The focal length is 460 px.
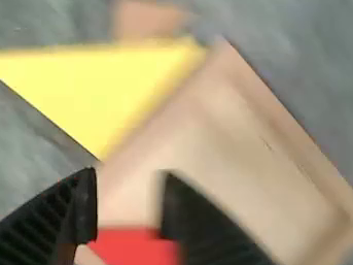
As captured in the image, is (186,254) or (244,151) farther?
(244,151)

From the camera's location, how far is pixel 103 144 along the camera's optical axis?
8.46 inches

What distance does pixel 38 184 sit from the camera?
21.1 centimetres

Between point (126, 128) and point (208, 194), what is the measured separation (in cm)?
5.4

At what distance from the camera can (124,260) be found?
22.1 centimetres

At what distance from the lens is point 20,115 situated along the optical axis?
0.203 metres

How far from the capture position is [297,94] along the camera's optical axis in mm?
237

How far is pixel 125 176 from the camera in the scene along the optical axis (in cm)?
22.1

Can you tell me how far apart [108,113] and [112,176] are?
0.030 metres

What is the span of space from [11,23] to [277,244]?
0.170 metres

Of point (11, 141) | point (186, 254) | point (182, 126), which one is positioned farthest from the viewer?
point (182, 126)

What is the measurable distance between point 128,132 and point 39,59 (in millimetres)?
53

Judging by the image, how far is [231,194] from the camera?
23.6cm

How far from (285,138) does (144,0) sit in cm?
9.7

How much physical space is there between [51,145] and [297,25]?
5.18 inches

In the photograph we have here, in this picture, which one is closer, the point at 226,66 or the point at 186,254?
the point at 186,254

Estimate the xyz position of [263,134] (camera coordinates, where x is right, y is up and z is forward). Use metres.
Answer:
(0.043, -0.001, 0.235)

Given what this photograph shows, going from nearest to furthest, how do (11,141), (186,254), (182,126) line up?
(186,254) < (11,141) < (182,126)

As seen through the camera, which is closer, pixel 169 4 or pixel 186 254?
pixel 186 254

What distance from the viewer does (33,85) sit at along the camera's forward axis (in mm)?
202

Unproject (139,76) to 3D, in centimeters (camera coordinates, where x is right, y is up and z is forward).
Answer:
(-1.7, 2.6, 21.4)

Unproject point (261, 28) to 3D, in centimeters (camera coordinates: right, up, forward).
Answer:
(4.1, 5.0, 22.7)

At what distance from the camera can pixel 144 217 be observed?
0.226m
